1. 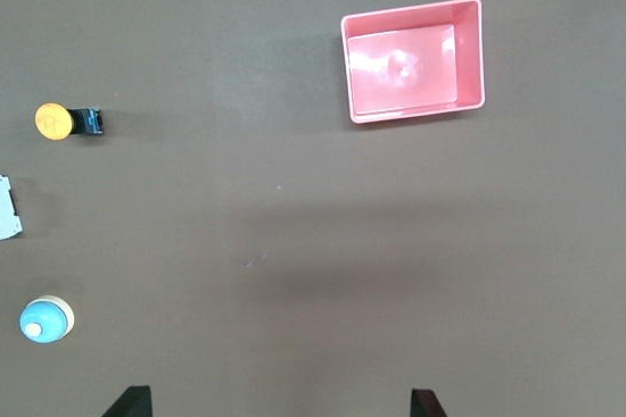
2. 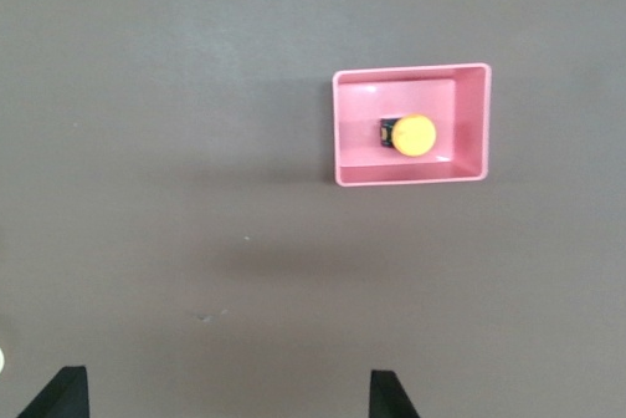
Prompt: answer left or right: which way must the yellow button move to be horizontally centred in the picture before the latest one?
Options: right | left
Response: right

